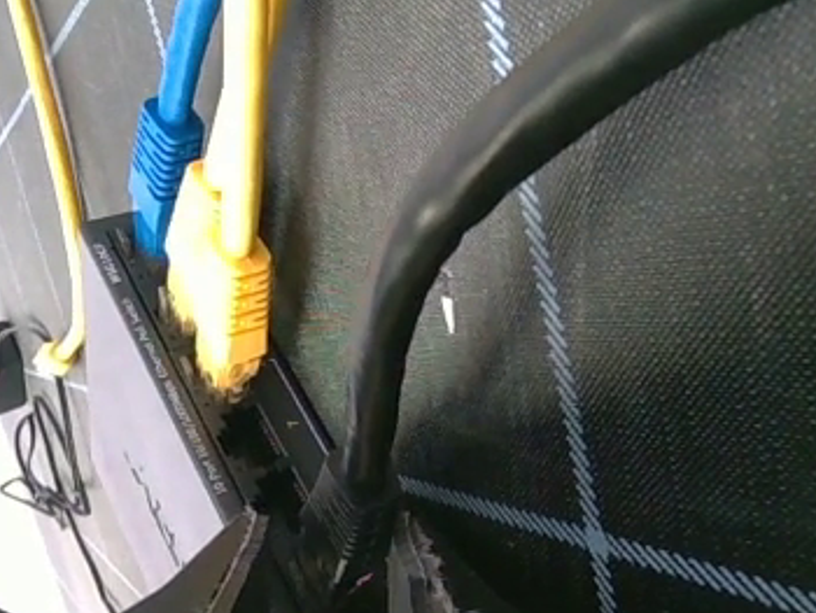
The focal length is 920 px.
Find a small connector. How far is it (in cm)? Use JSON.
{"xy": [169, 145], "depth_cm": 15.6}
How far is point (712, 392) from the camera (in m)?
0.086
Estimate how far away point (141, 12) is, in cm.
18.7
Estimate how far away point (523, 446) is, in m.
0.117
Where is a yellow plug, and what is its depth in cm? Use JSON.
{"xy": [220, 294], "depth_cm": 14.9}
